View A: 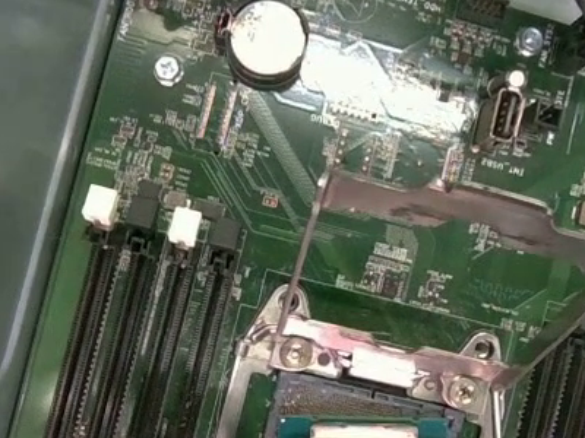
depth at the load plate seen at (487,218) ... 16.1 centimetres
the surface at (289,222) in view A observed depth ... 15.9 centimetres
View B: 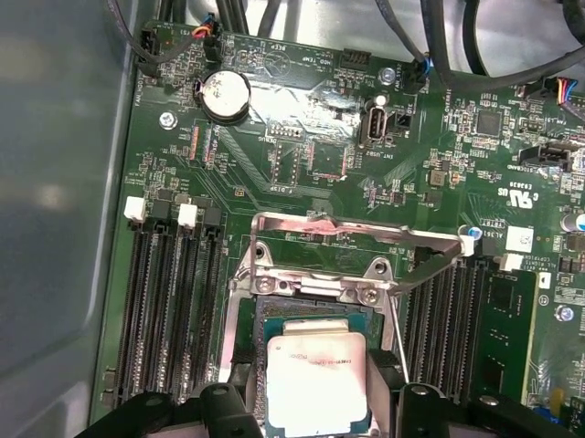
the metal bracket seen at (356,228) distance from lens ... 16.6 centimetres
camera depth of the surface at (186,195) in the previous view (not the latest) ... 15.9 centimetres
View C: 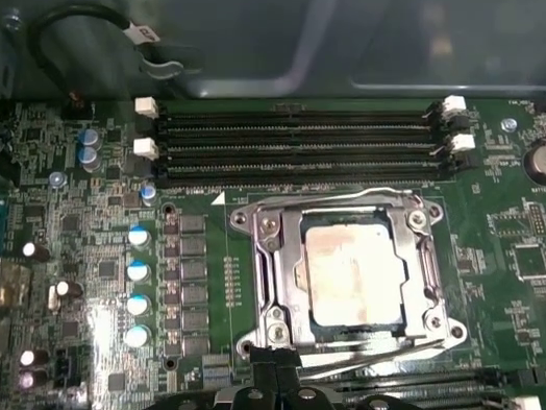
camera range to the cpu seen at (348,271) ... 18.3 centimetres
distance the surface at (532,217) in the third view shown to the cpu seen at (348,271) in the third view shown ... 10.5 centimetres
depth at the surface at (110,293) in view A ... 15.3 centimetres
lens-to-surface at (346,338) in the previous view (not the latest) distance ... 15.3 centimetres
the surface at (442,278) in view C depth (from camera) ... 19.7 centimetres
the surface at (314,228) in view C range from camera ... 18.6 centimetres
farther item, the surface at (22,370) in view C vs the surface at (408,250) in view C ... the surface at (408,250) in view C
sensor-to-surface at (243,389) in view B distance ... 11.2 centimetres
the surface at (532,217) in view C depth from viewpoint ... 21.4 centimetres
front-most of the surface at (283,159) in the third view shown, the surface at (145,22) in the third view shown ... the surface at (145,22) in the third view shown
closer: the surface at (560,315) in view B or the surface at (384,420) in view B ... the surface at (384,420) in view B
